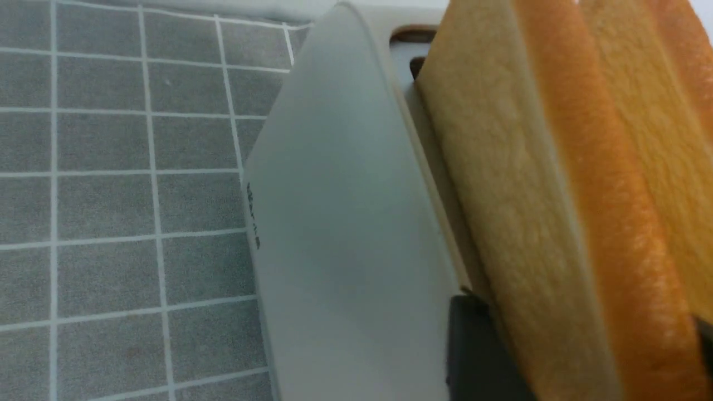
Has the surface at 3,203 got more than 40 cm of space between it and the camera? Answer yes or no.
No
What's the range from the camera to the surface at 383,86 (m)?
~0.154 m
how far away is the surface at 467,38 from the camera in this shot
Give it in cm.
~12.9 cm
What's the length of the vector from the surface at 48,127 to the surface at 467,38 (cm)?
~23.8 cm
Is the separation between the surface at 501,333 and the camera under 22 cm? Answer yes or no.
Yes
